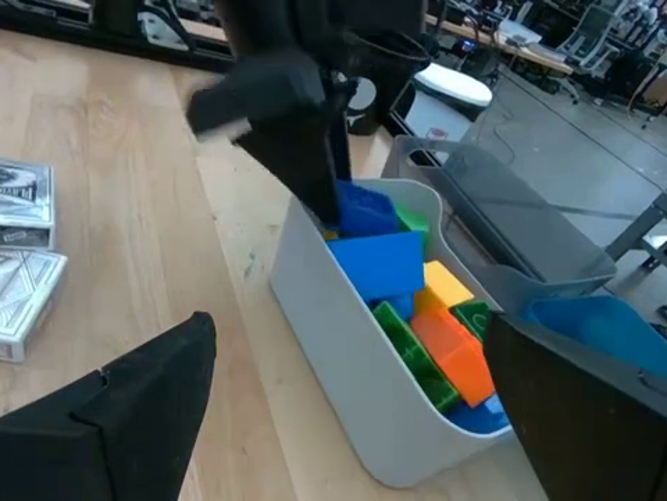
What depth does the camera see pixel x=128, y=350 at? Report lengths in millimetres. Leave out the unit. 253
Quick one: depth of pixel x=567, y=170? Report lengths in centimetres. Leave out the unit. 383.5
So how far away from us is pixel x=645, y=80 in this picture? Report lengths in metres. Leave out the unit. 4.942
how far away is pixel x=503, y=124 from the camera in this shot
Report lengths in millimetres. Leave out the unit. 4119
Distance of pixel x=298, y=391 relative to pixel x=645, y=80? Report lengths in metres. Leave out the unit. 6.024
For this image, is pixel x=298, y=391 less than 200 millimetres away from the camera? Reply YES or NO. NO
